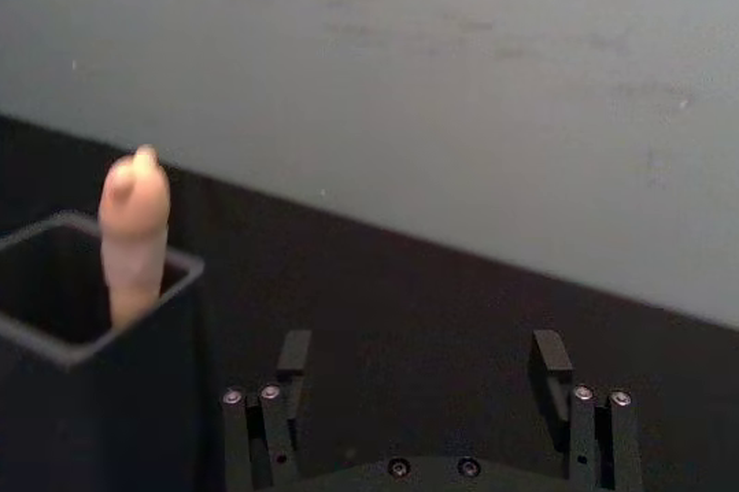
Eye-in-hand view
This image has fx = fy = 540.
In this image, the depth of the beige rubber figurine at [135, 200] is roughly 13.7 centimeters.
